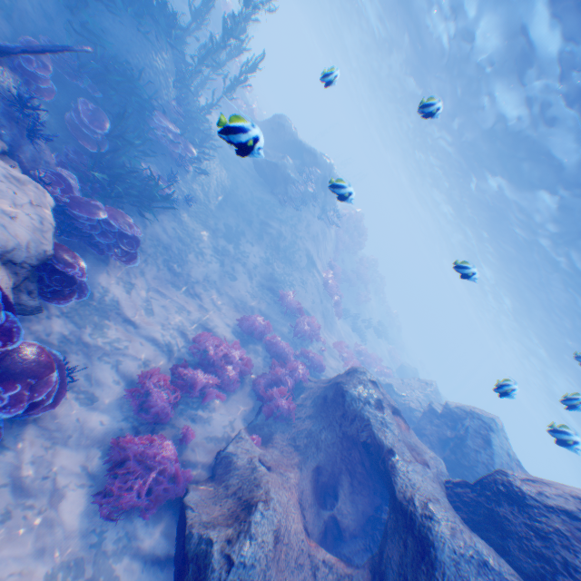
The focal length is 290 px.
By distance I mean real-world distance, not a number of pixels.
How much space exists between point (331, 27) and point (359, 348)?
4118 cm

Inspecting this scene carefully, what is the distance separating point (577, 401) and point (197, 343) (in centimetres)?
951

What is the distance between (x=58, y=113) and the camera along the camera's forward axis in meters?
7.79

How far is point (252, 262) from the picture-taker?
46.7 ft

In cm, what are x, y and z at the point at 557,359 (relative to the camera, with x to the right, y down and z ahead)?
(2391, 613, 2598)

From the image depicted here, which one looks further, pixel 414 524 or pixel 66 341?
pixel 66 341

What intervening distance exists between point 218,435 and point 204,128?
14.7 meters

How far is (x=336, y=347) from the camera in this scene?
54.9 ft

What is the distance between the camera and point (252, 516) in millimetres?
5062

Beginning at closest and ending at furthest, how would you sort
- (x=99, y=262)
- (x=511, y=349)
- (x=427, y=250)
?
(x=99, y=262) < (x=511, y=349) < (x=427, y=250)

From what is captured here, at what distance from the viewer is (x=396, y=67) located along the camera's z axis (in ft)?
78.3

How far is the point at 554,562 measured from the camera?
4.56m

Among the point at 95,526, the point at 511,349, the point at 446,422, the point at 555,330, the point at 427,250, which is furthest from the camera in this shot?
the point at 427,250

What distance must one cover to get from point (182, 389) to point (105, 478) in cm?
249

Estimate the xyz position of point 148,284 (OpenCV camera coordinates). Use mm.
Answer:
(-4585, -190, 9375)

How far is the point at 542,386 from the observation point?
3700 centimetres

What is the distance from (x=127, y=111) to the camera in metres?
9.53

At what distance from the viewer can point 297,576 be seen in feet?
17.0

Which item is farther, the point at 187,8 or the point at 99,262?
the point at 187,8

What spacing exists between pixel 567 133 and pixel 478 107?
242 inches

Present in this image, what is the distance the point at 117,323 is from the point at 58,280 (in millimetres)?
2744

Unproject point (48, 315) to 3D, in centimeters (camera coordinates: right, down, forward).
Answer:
(-517, 53, 620)

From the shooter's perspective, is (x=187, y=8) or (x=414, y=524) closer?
(x=414, y=524)
